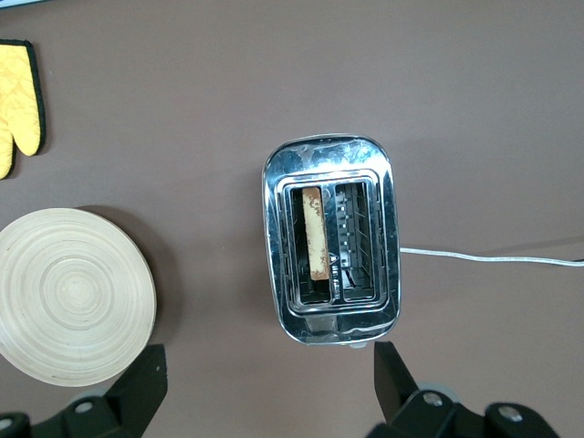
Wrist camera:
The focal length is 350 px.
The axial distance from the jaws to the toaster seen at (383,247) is 25.4 centimetres.
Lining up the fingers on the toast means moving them 3.8 centimetres right and 1.5 centimetres up.
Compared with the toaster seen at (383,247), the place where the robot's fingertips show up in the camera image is lower.
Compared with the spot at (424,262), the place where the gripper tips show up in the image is lower.
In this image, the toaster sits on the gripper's right.
